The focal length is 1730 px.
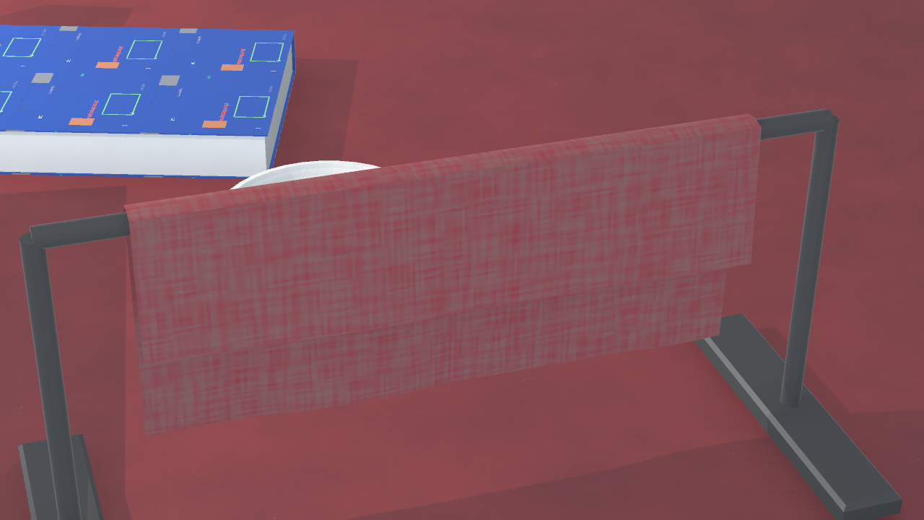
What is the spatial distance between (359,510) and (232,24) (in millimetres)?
553

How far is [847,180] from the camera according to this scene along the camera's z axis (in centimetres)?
105.8

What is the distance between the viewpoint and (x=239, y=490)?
2.618 feet

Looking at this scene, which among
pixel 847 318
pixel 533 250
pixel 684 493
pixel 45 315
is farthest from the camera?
pixel 847 318

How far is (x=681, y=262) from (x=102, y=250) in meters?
0.37

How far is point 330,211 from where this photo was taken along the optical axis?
0.69 metres

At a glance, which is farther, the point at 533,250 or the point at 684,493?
the point at 684,493

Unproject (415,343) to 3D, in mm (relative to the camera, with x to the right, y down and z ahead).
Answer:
(-21, 37, 764)

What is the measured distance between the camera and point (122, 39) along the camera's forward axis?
115.0 cm

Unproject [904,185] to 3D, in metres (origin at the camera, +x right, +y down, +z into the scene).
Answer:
(0.269, -0.045, 1.054)

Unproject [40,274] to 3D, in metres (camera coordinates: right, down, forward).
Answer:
(-0.163, 0.005, 0.670)

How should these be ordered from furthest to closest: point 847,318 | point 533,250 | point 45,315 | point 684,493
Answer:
point 847,318
point 684,493
point 533,250
point 45,315

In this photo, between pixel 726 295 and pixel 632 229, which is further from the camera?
pixel 726 295

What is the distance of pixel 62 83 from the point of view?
3.582ft

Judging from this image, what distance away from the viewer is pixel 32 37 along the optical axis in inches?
45.33

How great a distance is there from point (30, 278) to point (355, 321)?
0.439ft

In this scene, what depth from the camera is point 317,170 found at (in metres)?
1.00

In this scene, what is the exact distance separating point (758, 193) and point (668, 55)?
200mm

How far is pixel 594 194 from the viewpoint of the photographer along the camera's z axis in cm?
73.2

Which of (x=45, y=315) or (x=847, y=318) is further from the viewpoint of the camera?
(x=847, y=318)

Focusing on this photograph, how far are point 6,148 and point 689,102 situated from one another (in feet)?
1.44

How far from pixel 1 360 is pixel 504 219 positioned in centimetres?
30.8

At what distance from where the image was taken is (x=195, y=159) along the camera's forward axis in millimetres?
1046
